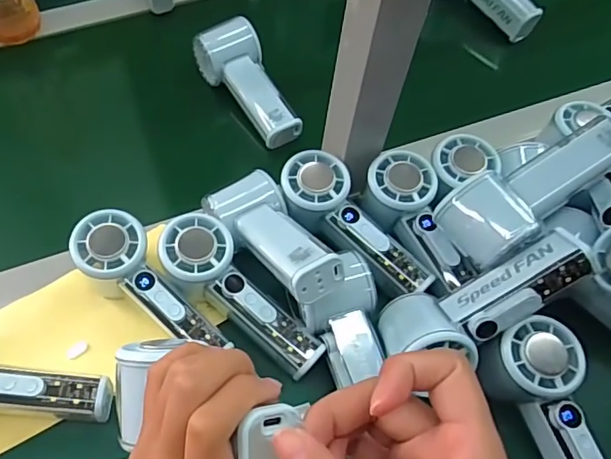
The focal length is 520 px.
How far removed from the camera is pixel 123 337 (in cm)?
40.9

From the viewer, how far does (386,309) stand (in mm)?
415

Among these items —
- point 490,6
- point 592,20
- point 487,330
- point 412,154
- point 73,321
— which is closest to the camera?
point 487,330

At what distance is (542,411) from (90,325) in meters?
0.350

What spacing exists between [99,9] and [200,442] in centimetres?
58.3

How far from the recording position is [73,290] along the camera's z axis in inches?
16.75

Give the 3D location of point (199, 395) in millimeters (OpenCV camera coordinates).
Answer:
(-44, 67, 203)

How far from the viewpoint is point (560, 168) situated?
416 millimetres

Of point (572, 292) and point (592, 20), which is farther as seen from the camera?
point (592, 20)

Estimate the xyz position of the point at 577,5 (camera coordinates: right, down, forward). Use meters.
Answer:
(0.455, -0.381, 0.956)

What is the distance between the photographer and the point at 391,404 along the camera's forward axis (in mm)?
205

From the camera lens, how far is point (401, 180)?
1.471 feet

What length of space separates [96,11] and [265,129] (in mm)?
289

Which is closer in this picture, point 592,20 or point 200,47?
point 200,47

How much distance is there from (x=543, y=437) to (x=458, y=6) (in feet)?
1.742

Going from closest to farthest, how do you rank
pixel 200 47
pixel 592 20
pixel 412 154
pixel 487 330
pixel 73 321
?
pixel 487 330, pixel 73 321, pixel 412 154, pixel 200 47, pixel 592 20

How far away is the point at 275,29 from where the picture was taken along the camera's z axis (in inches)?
34.65

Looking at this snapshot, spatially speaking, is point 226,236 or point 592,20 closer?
point 226,236

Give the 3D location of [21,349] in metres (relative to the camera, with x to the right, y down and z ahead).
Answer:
(-0.232, 0.097, 0.392)

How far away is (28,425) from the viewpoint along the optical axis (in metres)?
0.370

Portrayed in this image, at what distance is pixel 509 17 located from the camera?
24.71 inches

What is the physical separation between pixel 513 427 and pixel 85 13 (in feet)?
2.055

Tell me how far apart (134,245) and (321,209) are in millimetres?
155
